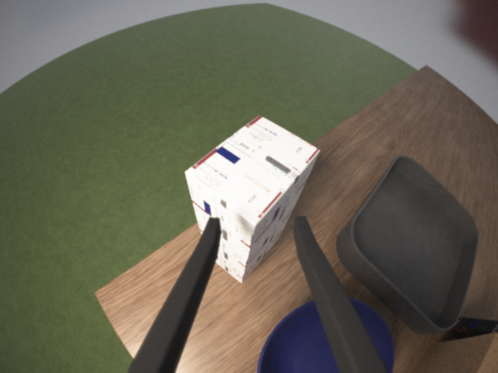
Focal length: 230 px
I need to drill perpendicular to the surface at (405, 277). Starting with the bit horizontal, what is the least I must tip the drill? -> approx. 90°
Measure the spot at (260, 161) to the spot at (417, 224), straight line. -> approx. 35.1 cm
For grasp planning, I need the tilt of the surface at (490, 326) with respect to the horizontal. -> approx. 90°
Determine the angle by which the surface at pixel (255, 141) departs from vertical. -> approx. 90°
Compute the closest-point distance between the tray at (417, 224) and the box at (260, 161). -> approx. 8.5 cm
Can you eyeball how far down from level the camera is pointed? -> approx. 55°
